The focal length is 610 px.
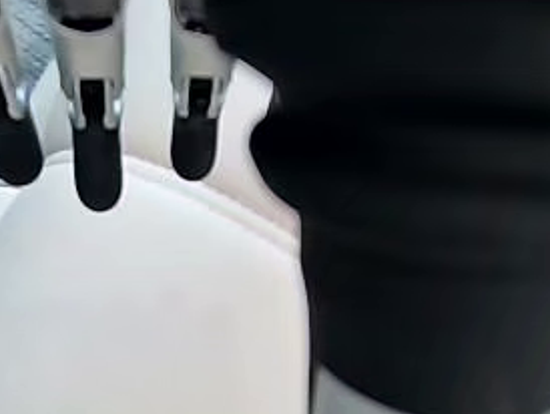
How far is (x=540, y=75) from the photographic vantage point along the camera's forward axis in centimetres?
5.3

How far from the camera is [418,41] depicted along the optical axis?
5.4 centimetres

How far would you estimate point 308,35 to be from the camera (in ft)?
0.185

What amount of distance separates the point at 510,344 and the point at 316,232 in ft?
0.064

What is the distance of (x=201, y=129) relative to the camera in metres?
0.165

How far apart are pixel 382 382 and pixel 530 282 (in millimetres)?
15

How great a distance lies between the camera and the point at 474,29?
53 mm

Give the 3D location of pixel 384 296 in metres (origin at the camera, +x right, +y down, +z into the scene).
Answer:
(0.010, 0.008, 0.057)

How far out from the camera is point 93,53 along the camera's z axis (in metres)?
0.141

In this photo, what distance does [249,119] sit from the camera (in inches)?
11.07

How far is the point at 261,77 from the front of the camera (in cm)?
6.1

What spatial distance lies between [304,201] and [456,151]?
0.013m

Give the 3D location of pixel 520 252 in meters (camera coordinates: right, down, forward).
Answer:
(0.020, 0.004, 0.055)

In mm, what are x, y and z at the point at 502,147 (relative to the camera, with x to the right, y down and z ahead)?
(18, -4, 54)

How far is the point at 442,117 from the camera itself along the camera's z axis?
54mm
